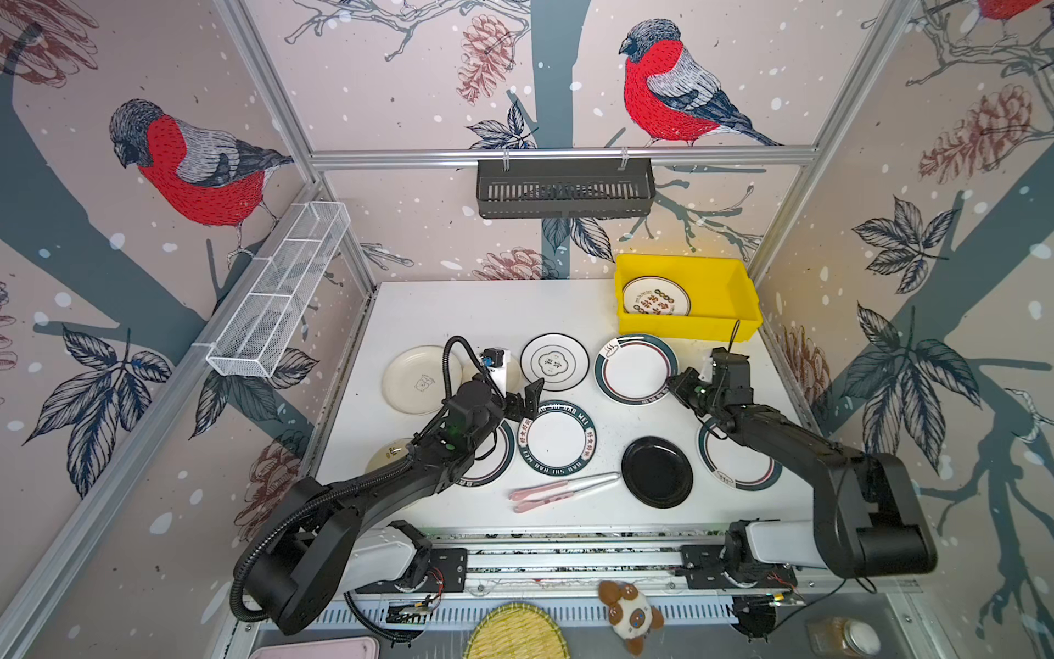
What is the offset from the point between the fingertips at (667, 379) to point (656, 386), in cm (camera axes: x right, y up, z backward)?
-2.2, -1.9, -1.3
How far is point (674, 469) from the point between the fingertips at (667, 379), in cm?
19.6
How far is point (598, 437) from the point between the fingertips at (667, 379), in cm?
21.1
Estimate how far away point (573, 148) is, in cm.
98.6
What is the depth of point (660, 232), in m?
1.18
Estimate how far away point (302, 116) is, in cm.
90.5
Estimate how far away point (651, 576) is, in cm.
73.6
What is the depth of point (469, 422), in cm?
64.6
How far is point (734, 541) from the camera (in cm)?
66.7
